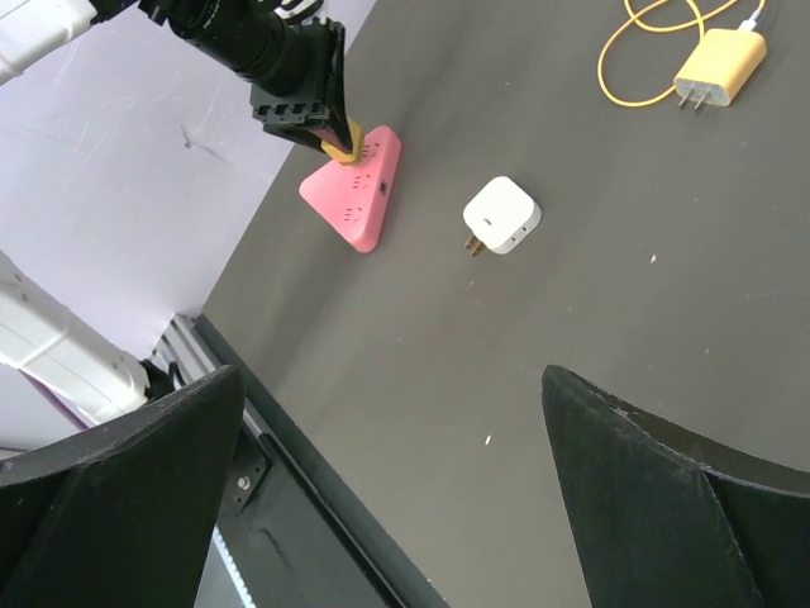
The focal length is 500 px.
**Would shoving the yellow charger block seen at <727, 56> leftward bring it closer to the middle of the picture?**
Yes.

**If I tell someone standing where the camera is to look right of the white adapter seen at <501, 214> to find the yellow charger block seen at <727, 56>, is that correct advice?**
Yes.

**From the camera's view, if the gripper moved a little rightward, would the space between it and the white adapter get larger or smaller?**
Smaller.

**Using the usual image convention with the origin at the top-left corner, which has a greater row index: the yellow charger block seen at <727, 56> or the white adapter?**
The white adapter.

